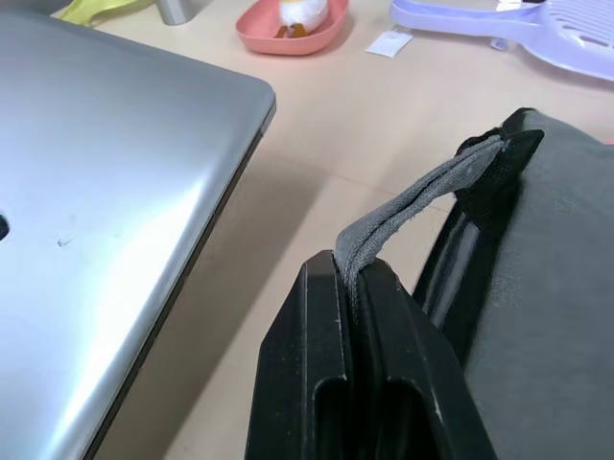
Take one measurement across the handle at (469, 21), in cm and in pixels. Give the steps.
Real size ≈ 16.9 cm
Edge pixels: (392, 19), (540, 24)
Size in the image = sqrt((540 - 392)^2 + (24 - 19)^2) = 148 px
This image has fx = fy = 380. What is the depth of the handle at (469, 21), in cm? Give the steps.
Depth = focal length * real size / size in the image = 380 * 16.9 / 148 = 43.4 cm
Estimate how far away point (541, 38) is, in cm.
37.8
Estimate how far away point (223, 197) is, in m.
0.197
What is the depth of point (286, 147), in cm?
35.4
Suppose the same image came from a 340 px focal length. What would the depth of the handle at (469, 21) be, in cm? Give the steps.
Depth = focal length * real size / size in the image = 340 * 16.9 / 148 = 38.8 cm
